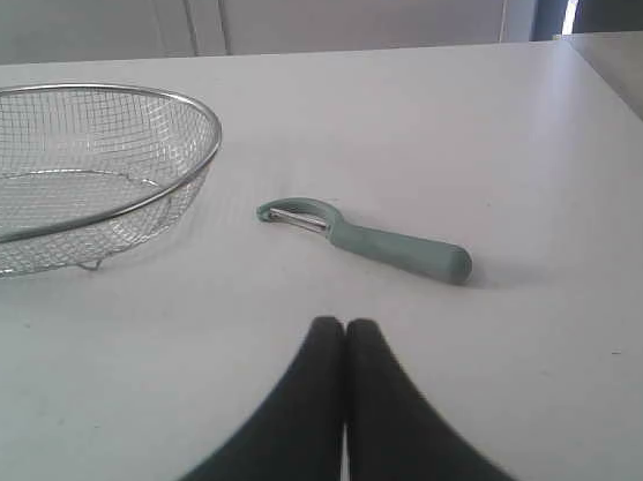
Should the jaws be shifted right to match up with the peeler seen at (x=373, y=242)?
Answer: yes
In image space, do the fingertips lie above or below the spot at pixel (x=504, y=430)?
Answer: above
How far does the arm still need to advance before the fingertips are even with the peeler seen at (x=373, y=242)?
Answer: ~9.6 inches
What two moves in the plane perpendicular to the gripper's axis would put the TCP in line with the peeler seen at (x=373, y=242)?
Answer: right 0.9 inches, down 3.1 inches
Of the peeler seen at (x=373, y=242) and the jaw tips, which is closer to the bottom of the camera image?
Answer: the jaw tips
